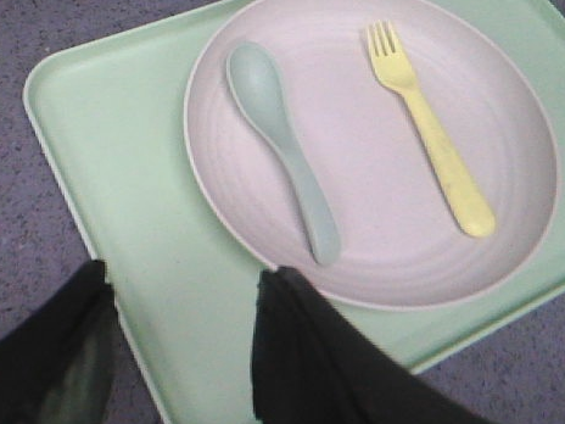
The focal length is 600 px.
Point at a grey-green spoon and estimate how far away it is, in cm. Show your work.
Location: (283, 145)
Edges: (236, 45), (339, 251)
Apparent span = √((339 − 236)² + (251 − 45)²) = 230 px
Physical span ≈ 14.5 cm
Distance = focal length × physical span ÷ apparent span = 600 × 14.5 ÷ 230 = 37.8 cm
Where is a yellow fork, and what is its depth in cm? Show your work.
Location: (429, 128)
Edges: (371, 26), (483, 236)
Apparent span = √((483 − 371)² + (236 − 26)²) = 238 px
Physical span ≈ 16.1 cm
Distance = focal length × physical span ÷ apparent span = 600 × 16.1 ÷ 238 = 40.6 cm
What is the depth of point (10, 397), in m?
0.07
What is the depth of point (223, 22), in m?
0.42
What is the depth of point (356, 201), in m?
0.36
